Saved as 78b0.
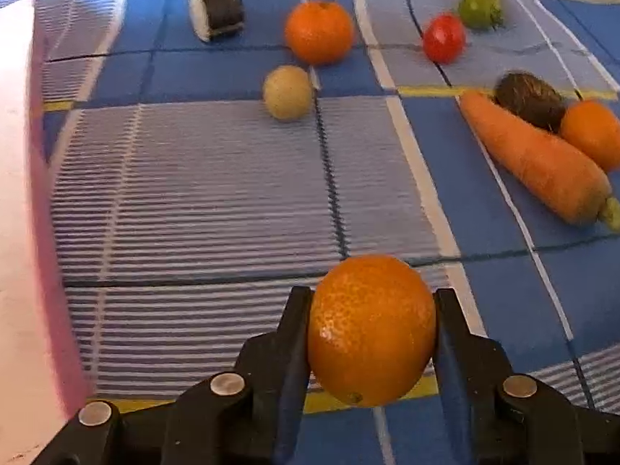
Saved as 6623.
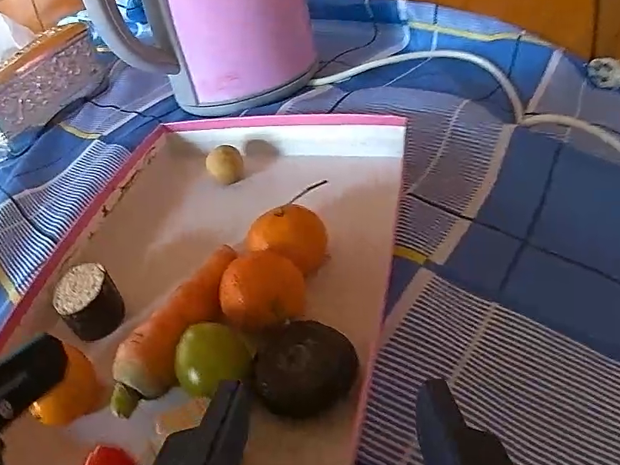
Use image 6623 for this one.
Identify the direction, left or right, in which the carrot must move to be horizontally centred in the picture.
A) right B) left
A) right
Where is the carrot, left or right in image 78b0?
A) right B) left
A) right
